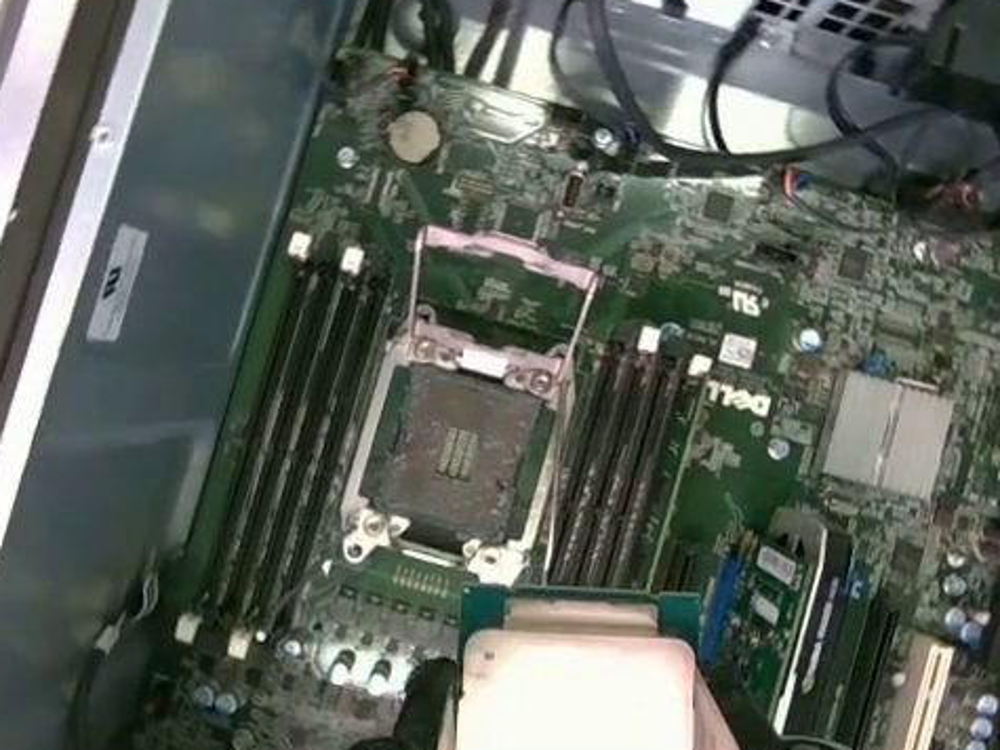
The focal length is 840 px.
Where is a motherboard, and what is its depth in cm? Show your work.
Location: (537, 363)
Opposite edges: (228, 409), (992, 625)
Apparent size = sqrt((992 - 228)**2 + (625 - 409)**2) = 794 px
Actual size ~ 30.7 cm
Depth = focal length * actual size / apparent size = 840 * 30.7 / 794 = 32.5 cm
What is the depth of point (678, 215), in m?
0.33
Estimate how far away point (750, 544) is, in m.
0.31
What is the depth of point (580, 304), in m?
0.33
